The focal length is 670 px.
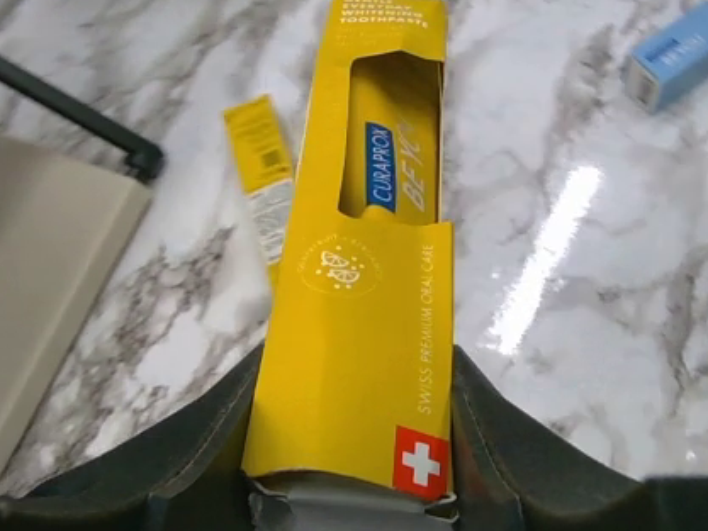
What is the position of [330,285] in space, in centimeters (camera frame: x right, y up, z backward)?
(-0.4, -0.4, -12.7)

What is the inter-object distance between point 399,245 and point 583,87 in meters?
0.374

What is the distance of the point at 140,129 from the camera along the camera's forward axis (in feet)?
1.779

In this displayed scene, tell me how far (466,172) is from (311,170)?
323 mm

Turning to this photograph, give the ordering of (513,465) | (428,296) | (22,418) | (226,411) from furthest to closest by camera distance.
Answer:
(22,418), (428,296), (226,411), (513,465)

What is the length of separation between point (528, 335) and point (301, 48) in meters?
0.289

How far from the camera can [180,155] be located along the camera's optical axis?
1.715 feet

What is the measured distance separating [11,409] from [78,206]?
14.8 centimetres

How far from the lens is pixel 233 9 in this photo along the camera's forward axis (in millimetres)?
562

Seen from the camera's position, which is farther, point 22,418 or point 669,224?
point 22,418

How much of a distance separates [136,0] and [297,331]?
563 mm

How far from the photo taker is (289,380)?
0.375 feet

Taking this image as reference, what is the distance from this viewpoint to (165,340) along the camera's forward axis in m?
0.470

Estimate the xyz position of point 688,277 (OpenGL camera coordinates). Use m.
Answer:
(0.205, -0.007, -0.395)

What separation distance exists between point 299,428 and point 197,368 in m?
0.364

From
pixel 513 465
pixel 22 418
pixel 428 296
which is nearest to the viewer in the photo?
pixel 513 465

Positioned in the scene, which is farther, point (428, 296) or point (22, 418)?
point (22, 418)

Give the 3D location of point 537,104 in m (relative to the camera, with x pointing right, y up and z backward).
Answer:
(0.129, 0.113, -0.462)

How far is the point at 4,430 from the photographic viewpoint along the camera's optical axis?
45.2cm

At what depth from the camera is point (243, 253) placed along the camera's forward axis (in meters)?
0.478

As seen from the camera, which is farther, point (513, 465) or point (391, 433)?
point (391, 433)

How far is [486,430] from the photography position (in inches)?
3.61

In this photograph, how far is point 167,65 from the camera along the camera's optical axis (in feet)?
1.835
